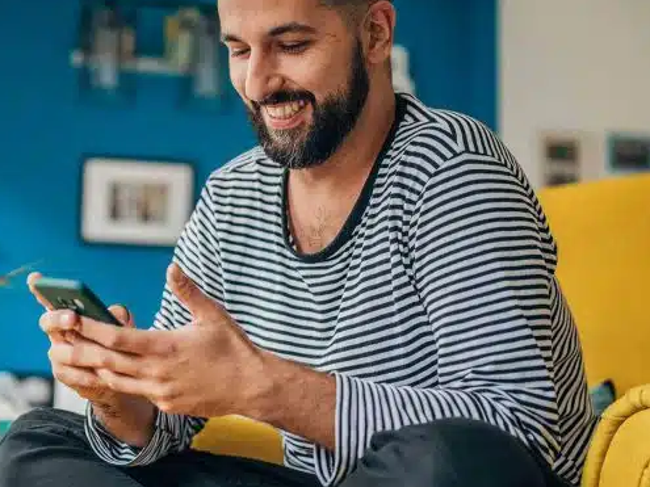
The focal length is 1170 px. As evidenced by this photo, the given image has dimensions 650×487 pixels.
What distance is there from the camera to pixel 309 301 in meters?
1.53

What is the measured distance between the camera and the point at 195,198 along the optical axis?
195 inches

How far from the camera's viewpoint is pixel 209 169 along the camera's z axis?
198 inches

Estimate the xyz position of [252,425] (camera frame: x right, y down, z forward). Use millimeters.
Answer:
(-109, 276, 1756)

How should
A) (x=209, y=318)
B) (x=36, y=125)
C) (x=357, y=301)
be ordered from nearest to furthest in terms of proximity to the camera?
(x=209, y=318)
(x=357, y=301)
(x=36, y=125)

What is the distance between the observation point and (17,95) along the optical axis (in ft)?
15.9

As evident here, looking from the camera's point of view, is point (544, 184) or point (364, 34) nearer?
point (364, 34)

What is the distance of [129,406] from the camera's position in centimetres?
143

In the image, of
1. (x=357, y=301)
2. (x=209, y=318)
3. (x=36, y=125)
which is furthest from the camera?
(x=36, y=125)

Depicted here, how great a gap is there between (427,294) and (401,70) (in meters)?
4.00

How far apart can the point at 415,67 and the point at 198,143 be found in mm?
1050

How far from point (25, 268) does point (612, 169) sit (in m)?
2.56

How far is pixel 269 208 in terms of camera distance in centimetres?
164

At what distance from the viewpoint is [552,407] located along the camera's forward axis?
1227 mm

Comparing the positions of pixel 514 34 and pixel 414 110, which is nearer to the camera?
pixel 414 110

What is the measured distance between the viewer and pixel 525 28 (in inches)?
205

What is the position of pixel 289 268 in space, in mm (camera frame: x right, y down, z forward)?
(-48, 34, 1570)

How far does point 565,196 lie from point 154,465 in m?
0.98

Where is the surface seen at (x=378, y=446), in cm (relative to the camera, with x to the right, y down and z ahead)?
(5, 20, 116)

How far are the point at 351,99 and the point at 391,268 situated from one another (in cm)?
27

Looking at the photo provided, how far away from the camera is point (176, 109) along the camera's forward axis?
5.01 meters

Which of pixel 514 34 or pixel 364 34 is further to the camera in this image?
pixel 514 34

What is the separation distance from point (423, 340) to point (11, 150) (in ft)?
12.3
